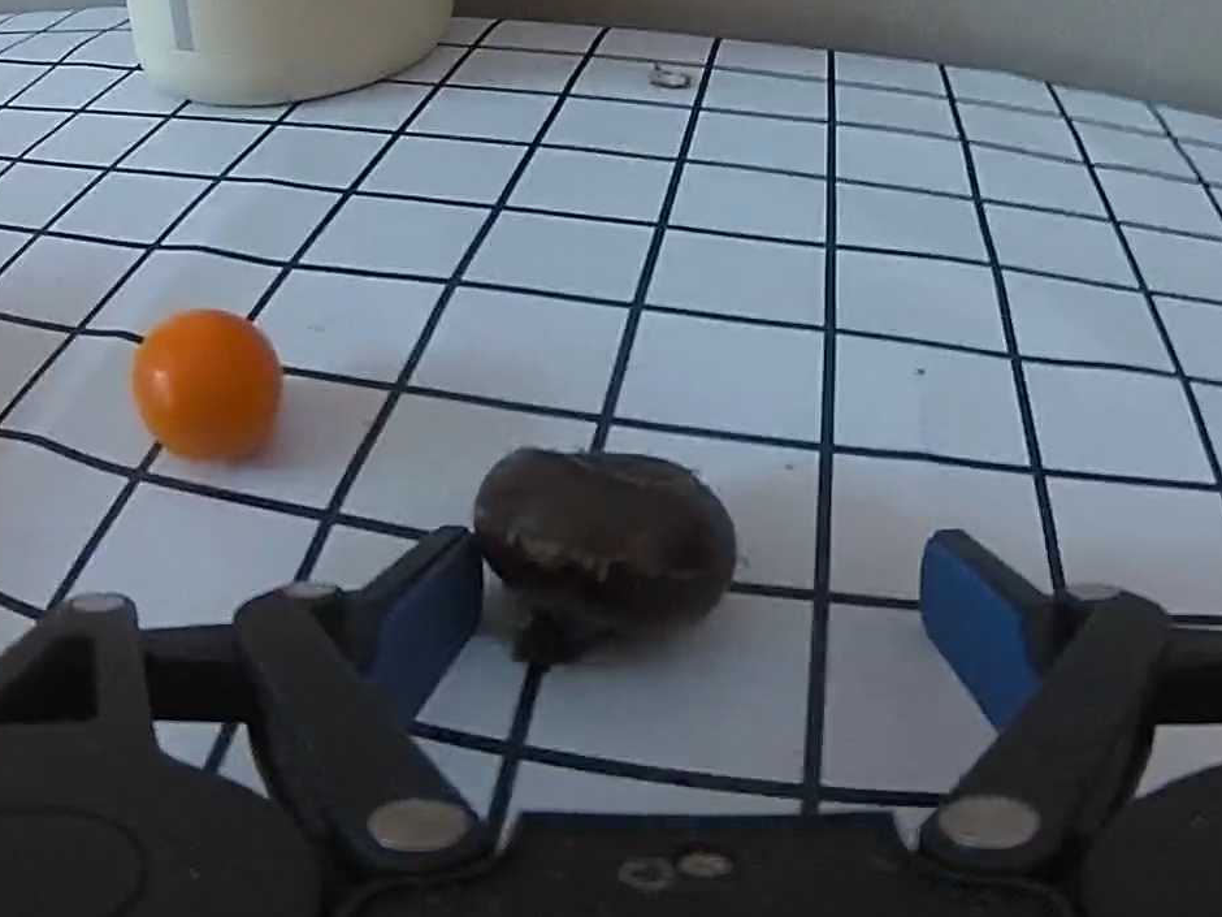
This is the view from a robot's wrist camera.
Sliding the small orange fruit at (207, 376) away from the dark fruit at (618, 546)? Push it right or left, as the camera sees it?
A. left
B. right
A
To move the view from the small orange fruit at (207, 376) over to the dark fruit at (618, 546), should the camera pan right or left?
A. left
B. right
B
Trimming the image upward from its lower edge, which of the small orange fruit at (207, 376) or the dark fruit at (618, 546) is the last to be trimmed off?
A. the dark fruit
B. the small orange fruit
B
